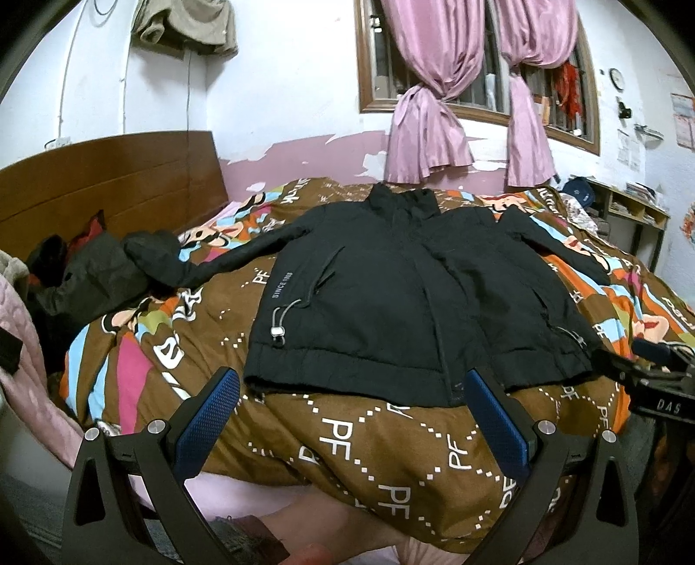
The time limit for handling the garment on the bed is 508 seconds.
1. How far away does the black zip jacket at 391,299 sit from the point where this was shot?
Judging by eye, the black zip jacket at 391,299 is 25.6 centimeters from the camera.
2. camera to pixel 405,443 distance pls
From the lens, pixel 405,443 is about 17.8 centimeters away.
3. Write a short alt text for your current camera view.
A black jacket lies spread out on a patterned bedspread in a bedroom.
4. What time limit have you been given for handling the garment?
The time limit is 508 seconds.
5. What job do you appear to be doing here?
Probably folding a jacket
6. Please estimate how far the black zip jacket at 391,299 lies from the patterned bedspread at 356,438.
The distance separating the black zip jacket at 391,299 and the patterned bedspread at 356,438 is roughly 13.4 centimeters.
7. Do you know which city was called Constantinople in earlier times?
Istanbul
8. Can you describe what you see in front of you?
A dark jacket is spread out on a bed with a colourful patterned cover, in a room with a wooden headboard, pink curtains and a small desk, and gripper jaws are visible in the foreground.
